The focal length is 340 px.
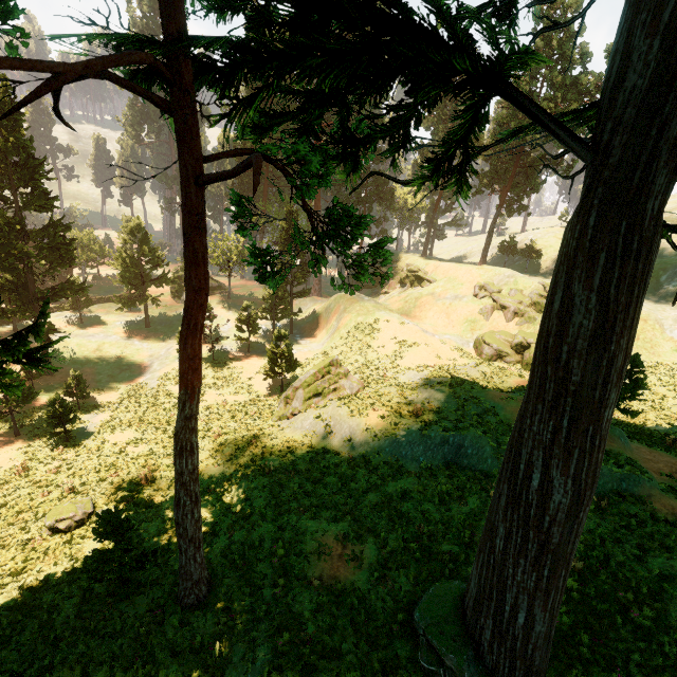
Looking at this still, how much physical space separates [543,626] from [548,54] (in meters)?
50.2

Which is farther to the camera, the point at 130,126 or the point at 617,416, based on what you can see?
the point at 130,126

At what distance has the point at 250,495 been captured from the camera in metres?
15.5

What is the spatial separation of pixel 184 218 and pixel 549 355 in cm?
782

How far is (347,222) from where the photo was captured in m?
9.09

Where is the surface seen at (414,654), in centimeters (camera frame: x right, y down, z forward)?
(198, 827, 887)

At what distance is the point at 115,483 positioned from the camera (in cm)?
1739

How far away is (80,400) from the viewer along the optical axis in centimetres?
2998

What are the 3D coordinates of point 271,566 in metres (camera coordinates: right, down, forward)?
(-2.31, 7.86, 11.66)

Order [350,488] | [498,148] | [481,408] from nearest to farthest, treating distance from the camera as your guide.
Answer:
[350,488]
[481,408]
[498,148]

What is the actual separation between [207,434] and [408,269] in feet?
128

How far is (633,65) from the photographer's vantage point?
4723 mm

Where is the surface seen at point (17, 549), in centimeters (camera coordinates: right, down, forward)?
(-1305, 858, 1376)

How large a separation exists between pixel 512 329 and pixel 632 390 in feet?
78.1

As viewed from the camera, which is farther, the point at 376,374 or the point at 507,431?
the point at 376,374

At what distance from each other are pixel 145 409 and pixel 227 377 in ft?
27.9

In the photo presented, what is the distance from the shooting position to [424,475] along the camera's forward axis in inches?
607

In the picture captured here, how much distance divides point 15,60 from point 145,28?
99190mm

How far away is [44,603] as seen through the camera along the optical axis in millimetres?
11117

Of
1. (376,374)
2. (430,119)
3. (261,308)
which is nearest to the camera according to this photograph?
(376,374)

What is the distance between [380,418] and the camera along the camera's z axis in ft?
63.6

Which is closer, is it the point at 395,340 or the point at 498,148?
the point at 395,340

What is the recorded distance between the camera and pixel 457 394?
20.1 metres
